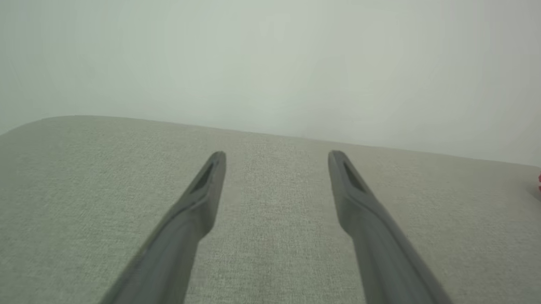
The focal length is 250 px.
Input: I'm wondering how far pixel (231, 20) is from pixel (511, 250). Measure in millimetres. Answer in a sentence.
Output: The distance of pixel (511, 250) from pixel (231, 20) is about 547 millimetres.
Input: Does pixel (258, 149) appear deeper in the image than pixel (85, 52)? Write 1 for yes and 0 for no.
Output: 0
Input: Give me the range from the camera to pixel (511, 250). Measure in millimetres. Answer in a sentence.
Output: Pixel (511, 250) sits 253 millimetres from the camera.
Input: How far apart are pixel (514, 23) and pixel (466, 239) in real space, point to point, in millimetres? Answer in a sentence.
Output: The segment joining pixel (514, 23) and pixel (466, 239) has a length of 544 millimetres.
